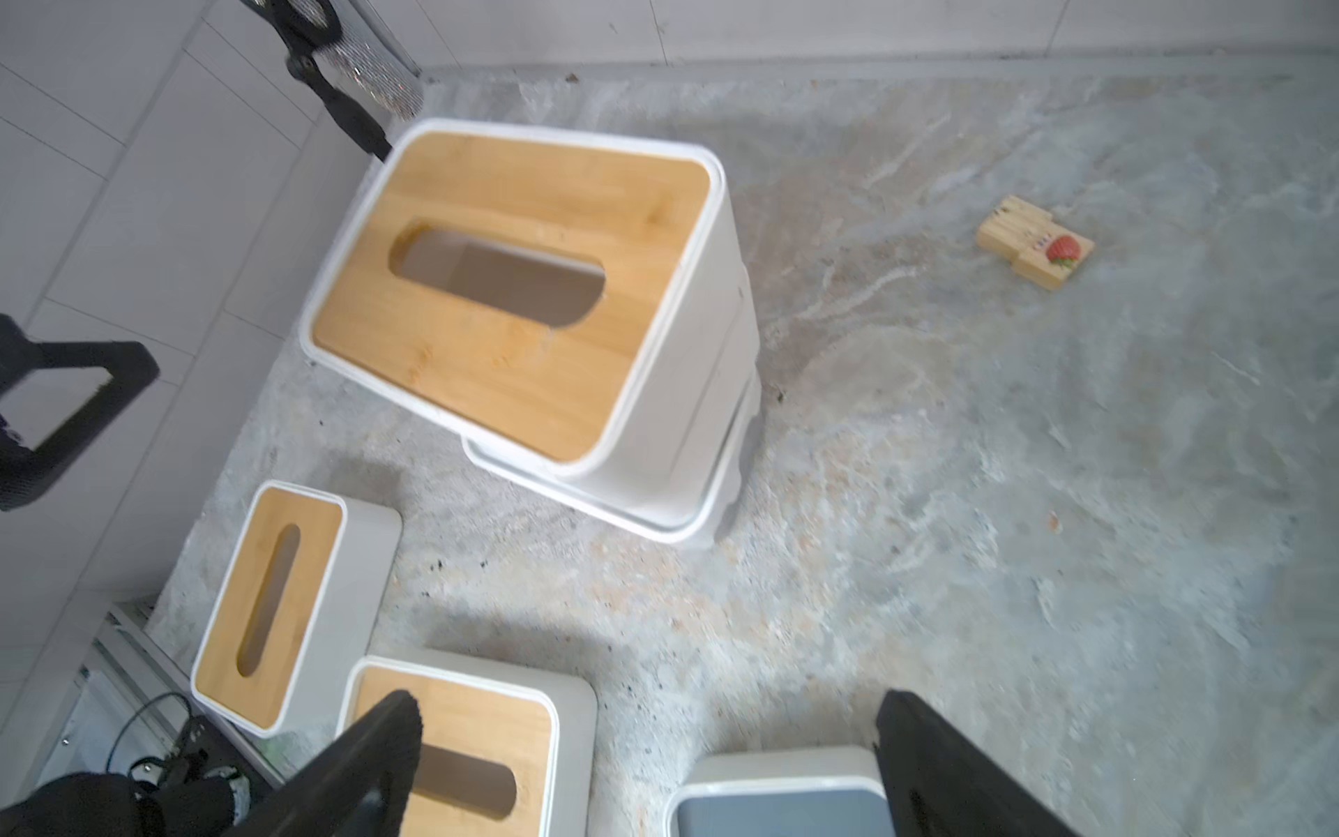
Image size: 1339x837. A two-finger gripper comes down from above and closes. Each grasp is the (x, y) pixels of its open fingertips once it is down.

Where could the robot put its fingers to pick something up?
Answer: [[998, 276], [1060, 218]]

